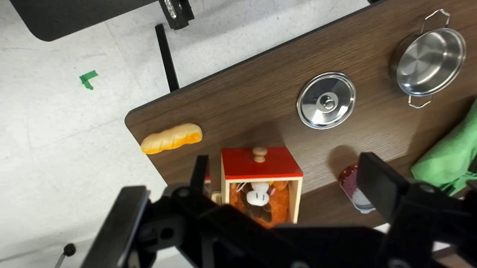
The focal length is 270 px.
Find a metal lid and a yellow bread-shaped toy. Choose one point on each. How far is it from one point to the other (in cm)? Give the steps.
Metal lid: at (327, 98), depth ≈ 44.0 cm
Yellow bread-shaped toy: at (184, 134), depth ≈ 43.8 cm
Offset across the image ≈ 23.6 cm
Depth offset = 44.0 − 43.8 = 0.2 cm
Total distance = √(offset across the image² + depth offset²) = √(23.6² + 0.2²) = 23.6 cm
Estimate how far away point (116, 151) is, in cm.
130.3
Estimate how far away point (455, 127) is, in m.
0.465
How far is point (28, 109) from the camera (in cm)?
115.4
